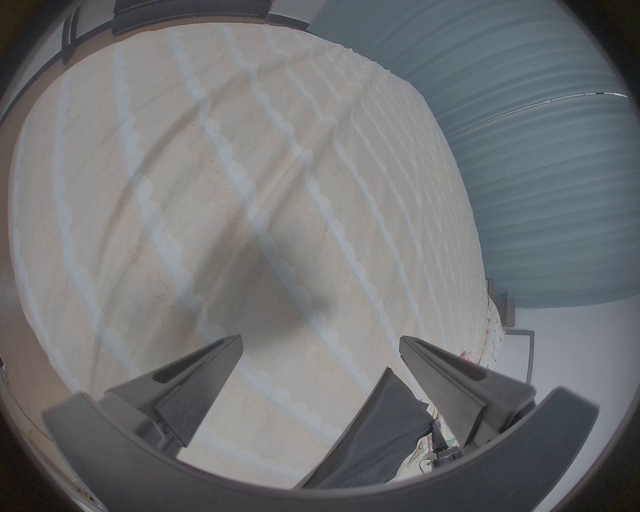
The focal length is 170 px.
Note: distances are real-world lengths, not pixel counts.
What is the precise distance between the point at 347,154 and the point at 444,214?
0.382 meters

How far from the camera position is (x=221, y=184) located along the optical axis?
0.119 m

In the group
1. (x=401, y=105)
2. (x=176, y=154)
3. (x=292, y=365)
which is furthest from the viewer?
(x=401, y=105)

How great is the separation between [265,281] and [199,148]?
124mm

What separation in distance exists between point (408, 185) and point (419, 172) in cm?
10.1

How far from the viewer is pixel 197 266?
4.20 inches

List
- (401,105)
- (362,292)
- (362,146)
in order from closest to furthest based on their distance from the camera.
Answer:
(362,292) → (362,146) → (401,105)

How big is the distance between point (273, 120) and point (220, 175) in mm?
87

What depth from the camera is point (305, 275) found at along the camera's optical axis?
15.7cm

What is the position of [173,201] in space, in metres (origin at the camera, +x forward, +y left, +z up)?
(0.098, 0.104, 0.039)

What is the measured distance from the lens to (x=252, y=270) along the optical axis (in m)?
0.130

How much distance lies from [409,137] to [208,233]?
0.469 m

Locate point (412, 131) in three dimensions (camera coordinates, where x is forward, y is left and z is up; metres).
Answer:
(0.373, -0.256, 0.341)

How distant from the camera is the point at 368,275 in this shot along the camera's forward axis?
8.02 inches

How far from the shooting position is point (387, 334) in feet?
0.718

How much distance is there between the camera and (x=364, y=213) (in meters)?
0.210

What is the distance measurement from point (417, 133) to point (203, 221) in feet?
1.905

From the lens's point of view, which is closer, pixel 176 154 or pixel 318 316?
pixel 176 154

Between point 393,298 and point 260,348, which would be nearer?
point 260,348

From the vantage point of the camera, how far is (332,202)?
182 millimetres

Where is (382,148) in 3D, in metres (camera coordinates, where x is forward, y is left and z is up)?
(0.257, -0.109, 0.185)

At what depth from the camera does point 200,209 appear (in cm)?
11.0
